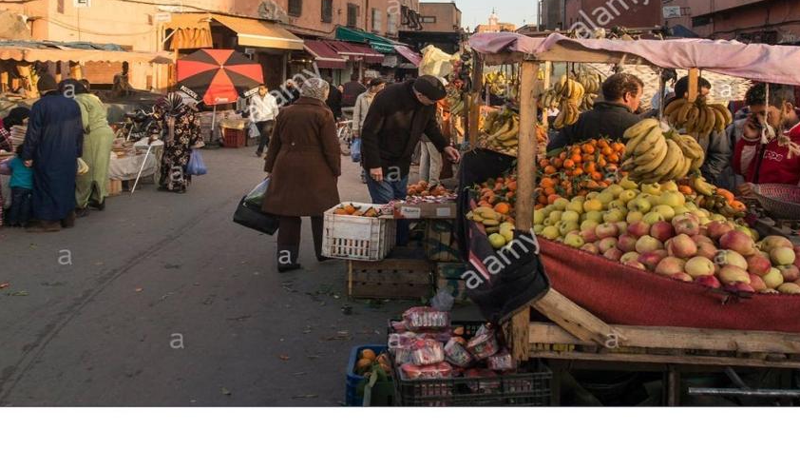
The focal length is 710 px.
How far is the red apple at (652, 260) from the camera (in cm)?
397.9
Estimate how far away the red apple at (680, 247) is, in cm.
394.3
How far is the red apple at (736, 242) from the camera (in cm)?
395.9
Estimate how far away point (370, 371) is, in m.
4.031
